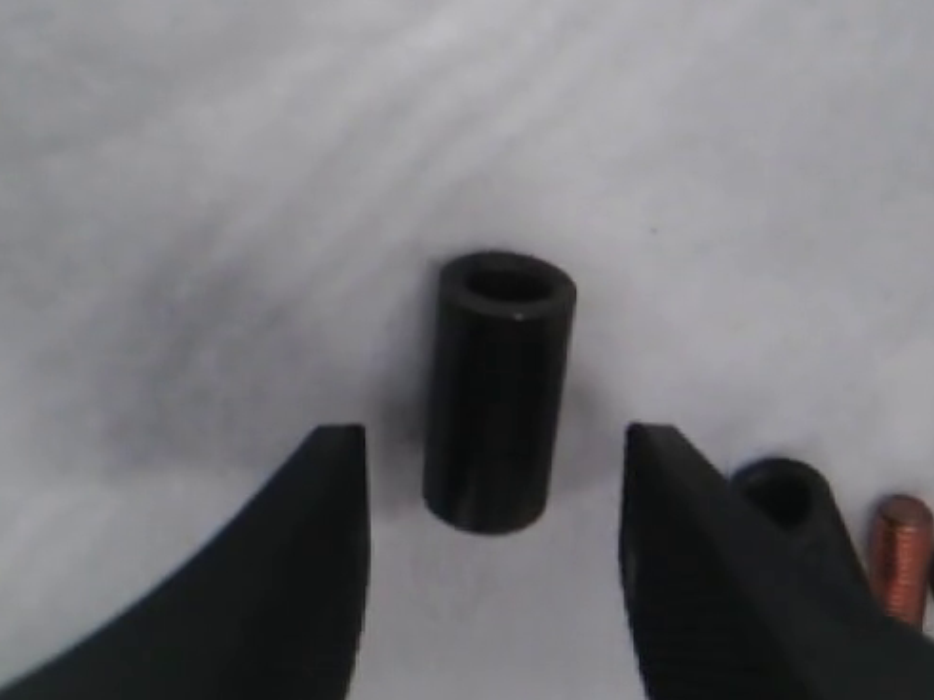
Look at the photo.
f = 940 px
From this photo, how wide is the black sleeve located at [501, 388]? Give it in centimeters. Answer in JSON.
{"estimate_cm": 1.7}
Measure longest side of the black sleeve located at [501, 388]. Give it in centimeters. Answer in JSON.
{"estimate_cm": 3.6}
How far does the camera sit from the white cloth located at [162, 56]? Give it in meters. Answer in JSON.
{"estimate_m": 0.103}
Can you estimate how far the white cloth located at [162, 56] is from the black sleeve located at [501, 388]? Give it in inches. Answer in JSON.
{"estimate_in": 2.1}
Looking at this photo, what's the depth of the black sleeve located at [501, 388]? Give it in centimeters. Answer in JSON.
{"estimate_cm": 11.3}
